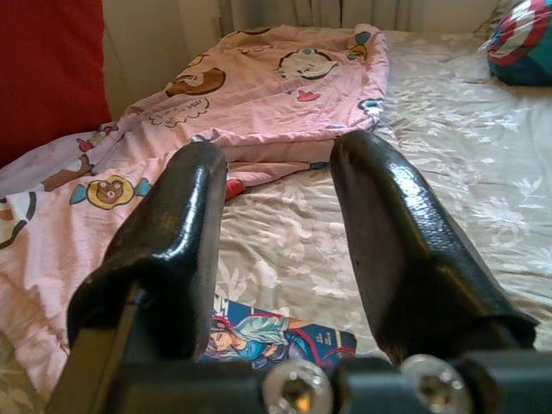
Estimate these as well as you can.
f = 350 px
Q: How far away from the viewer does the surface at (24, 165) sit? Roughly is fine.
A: 63 cm
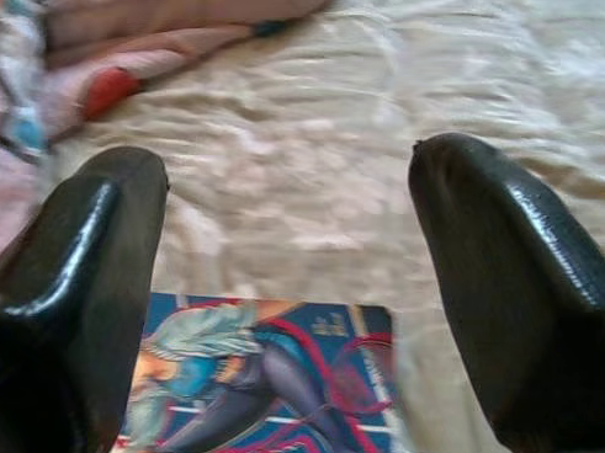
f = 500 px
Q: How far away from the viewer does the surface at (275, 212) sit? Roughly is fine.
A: 38 cm
